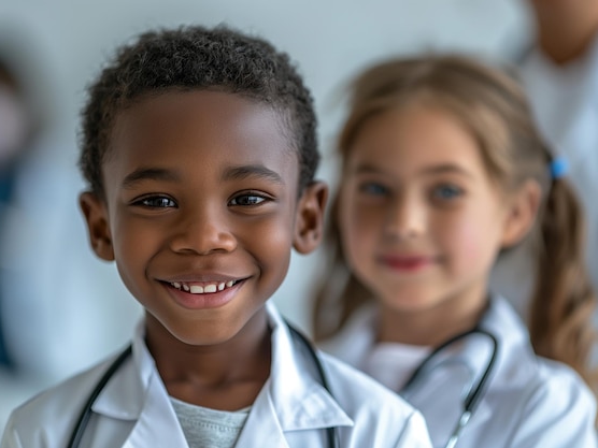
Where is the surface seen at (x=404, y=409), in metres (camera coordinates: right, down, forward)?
(0.10, 0.17, 0.87)

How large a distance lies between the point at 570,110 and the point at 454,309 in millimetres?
449

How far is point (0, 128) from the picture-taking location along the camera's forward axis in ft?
9.15

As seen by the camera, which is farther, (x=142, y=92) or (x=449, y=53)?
(x=449, y=53)

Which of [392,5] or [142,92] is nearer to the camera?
[142,92]

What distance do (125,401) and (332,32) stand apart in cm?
208

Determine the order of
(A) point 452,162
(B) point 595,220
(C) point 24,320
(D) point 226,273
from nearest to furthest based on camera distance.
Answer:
(D) point 226,273, (A) point 452,162, (B) point 595,220, (C) point 24,320

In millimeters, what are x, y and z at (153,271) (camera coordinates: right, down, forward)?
(-121, 39, 781)

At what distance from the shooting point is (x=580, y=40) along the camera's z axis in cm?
157

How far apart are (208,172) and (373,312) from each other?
2.25 ft

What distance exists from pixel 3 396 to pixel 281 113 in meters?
2.07

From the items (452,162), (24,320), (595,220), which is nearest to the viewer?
(452,162)

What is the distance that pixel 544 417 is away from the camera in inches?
42.5

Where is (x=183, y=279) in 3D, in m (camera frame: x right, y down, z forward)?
(-0.10, 0.05, 0.78)

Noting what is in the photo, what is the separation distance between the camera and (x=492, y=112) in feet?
4.25

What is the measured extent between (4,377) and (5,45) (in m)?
1.01

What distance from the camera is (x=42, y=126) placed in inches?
114

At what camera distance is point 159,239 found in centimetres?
77

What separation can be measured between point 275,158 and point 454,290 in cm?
51

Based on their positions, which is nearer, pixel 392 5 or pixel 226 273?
pixel 226 273

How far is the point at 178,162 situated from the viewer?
765 mm

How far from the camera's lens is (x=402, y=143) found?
122 cm

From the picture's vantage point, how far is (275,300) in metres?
2.83
